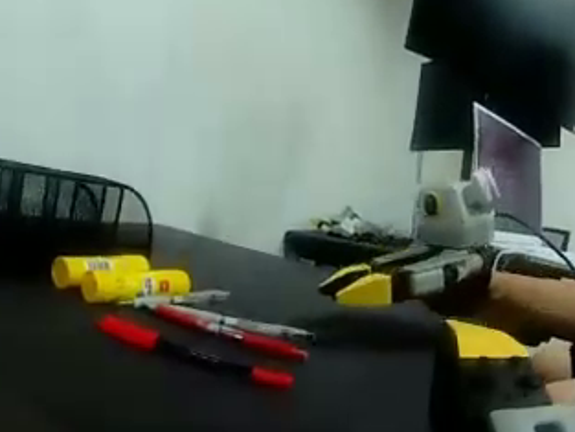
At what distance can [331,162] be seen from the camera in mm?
1698

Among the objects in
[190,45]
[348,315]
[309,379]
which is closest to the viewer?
[309,379]

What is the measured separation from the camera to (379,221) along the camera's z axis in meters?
2.461

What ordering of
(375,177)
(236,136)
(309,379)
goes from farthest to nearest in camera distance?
1. (375,177)
2. (236,136)
3. (309,379)

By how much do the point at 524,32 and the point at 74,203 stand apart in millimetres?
921

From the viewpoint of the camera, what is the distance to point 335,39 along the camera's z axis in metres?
1.542

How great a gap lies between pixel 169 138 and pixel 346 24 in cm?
119.9

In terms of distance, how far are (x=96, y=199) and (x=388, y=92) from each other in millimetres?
2230

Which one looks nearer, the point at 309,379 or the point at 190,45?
the point at 309,379

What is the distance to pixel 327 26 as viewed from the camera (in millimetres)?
1470

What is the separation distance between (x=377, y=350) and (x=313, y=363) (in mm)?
88

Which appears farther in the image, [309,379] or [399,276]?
[399,276]

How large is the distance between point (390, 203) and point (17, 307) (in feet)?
8.199

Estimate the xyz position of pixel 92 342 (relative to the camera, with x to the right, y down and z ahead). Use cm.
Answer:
(-12.5, 9.0, 22.9)

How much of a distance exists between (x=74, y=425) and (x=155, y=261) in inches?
15.23

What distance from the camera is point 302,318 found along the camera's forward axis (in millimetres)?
421

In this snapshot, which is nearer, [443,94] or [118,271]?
[118,271]

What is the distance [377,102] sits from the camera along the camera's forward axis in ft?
7.131

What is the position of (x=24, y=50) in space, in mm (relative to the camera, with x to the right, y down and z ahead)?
(-417, -260, 477)

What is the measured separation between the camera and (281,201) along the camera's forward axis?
4.515 feet

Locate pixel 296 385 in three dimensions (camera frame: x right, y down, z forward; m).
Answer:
(0.011, 0.118, 0.254)

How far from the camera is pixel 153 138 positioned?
2.595 feet

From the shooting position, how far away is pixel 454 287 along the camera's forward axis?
0.348 m
